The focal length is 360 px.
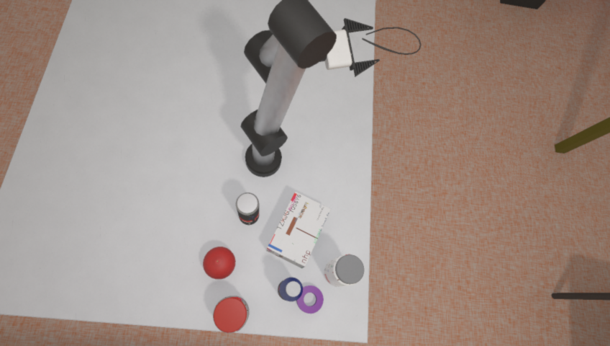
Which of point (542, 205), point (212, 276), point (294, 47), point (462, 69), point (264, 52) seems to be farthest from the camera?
point (462, 69)

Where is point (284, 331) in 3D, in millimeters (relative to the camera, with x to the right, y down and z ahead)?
(-49, 381, 856)

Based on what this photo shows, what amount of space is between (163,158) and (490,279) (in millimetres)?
1527

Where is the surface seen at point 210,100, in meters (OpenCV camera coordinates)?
(-0.273, -0.208, 1.027)

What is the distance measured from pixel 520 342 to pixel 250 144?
1.52 m

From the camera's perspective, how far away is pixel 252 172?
3.139 feet

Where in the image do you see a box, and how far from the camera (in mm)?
(298, 230), 871 mm

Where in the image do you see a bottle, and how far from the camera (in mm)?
(290, 289), 738 mm

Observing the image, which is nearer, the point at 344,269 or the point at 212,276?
the point at 344,269

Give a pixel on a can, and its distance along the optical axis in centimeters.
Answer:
[247,208], 80.5 centimeters

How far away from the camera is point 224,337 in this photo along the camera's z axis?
145.3cm

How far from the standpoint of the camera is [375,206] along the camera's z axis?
1.71m

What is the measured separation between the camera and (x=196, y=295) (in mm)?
858

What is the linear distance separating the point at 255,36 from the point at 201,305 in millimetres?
622

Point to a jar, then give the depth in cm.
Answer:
(231,314), 76.5 cm

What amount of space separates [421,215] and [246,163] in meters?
1.08

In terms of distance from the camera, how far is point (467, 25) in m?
2.14

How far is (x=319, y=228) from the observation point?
87.8 cm

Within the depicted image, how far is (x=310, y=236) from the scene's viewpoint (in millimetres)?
870

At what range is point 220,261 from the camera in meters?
0.82

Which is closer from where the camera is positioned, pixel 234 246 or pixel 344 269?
pixel 344 269
